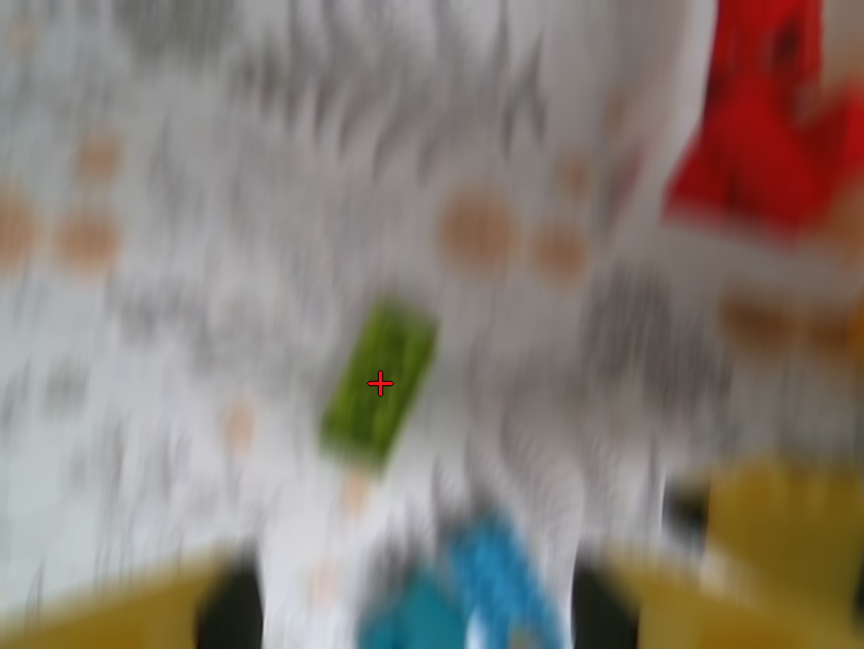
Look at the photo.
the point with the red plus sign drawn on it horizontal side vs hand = left
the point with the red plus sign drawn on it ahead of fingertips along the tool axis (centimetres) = 16.8
